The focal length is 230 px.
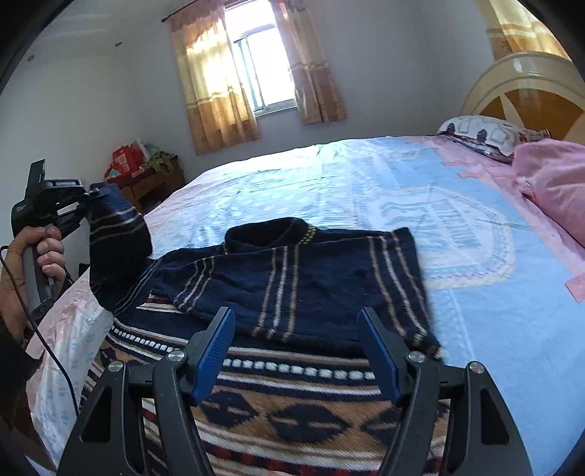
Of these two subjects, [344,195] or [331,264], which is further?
[344,195]

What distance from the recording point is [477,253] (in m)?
0.252

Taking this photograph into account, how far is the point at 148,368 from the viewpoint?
0.065 m

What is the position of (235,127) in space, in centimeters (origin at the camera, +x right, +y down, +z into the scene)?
(-59.4, -124.8, 195.4)

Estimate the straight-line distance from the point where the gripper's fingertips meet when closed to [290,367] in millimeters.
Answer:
98

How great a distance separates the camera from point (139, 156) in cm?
199.1

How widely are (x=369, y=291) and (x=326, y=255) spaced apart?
0.300 feet

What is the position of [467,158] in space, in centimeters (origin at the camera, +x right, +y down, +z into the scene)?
(64.8, -35.0, 59.9)

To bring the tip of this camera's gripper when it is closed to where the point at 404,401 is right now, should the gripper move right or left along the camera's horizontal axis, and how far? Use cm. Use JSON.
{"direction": "right", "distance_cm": 3.5}

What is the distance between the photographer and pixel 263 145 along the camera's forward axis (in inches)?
81.66

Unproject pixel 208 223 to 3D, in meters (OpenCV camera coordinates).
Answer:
(-0.231, -0.075, 0.568)

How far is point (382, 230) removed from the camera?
1.184 feet

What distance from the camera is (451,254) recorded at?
270mm

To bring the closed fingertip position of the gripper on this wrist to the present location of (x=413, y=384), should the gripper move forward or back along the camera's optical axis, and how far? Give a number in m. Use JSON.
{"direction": "back", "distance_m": 0.071}

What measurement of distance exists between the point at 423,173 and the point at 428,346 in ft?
1.784

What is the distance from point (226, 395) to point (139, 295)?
0.292 meters

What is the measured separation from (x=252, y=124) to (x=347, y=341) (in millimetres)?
2228

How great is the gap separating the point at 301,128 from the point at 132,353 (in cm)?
216.5

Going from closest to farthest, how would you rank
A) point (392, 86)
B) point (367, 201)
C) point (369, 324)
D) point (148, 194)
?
1. point (369, 324)
2. point (367, 201)
3. point (392, 86)
4. point (148, 194)

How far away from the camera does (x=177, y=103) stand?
6.176ft

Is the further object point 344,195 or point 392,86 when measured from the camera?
point 392,86

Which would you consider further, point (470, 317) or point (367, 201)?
point (367, 201)

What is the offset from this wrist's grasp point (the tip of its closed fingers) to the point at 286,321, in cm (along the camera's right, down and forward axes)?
(-1.0, 3.9, 10.8)

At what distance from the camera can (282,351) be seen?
21.2 cm

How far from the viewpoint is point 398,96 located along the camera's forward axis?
1550 millimetres

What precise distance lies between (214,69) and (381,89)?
1651 mm

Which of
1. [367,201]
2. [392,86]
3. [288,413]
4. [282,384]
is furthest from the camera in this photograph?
[392,86]
